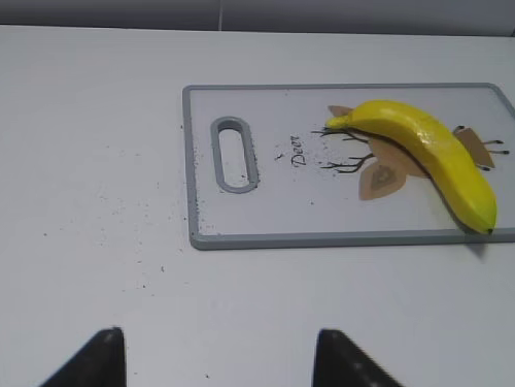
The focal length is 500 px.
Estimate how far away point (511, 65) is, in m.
0.629
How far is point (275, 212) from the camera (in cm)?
45.2
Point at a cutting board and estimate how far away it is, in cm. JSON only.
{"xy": [294, 186], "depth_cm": 47.3}
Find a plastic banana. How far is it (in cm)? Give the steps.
Position in the image: (397, 121)
Opposite edges: (358, 106), (496, 204)
Apparent size = sqrt((496 - 358)**2 + (204 - 106)**2) = 169 px
True size ~ 16.2 cm
Depth = focal length * true size / apparent size = 500 * 16.2 / 169 = 47.9 cm
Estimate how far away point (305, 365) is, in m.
0.366
